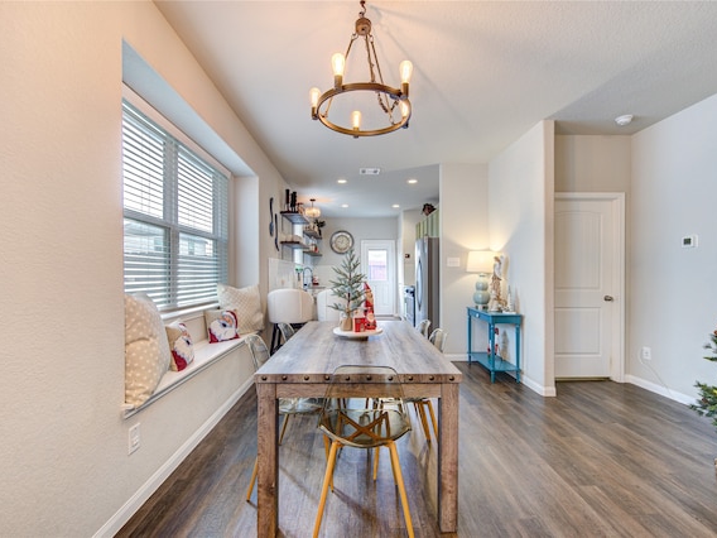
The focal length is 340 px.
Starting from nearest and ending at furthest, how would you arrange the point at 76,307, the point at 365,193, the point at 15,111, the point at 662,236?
1. the point at 15,111
2. the point at 76,307
3. the point at 662,236
4. the point at 365,193

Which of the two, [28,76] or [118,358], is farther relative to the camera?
[118,358]

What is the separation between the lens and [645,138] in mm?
3382

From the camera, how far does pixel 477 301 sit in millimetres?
4156

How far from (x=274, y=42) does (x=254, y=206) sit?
1.94 meters

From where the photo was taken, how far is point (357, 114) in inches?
87.7

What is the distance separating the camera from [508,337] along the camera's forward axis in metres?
4.03

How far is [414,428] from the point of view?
8.45 ft

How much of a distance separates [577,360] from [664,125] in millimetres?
2400

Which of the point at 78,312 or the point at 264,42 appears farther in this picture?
the point at 264,42

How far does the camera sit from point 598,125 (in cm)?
330

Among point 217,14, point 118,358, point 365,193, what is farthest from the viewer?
point 365,193

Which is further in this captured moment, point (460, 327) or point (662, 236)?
point (460, 327)

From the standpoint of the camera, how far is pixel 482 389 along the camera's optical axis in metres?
3.38

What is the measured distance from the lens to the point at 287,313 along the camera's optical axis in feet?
12.6

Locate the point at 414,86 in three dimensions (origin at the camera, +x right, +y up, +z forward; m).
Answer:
(0.42, 1.37, 2.58)

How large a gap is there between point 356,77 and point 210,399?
2568 mm

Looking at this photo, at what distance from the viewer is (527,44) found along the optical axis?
6.88 ft

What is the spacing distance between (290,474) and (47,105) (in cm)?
203

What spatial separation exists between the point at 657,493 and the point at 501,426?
929 millimetres

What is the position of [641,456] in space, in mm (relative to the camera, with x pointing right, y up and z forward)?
(1778, -1176, 2146)

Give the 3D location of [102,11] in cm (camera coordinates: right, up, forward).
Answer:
(-108, 108, 144)

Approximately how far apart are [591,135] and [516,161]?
743 mm
